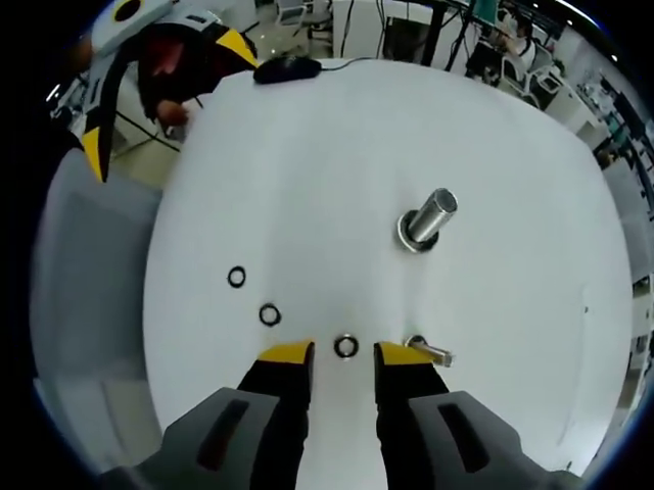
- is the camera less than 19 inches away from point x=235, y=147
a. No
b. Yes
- b.
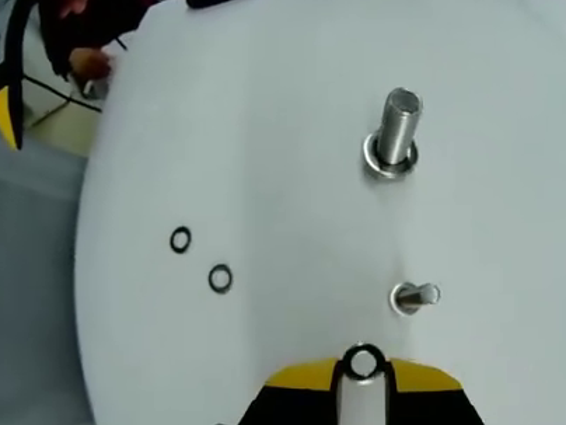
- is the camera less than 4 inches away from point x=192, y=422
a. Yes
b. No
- b.
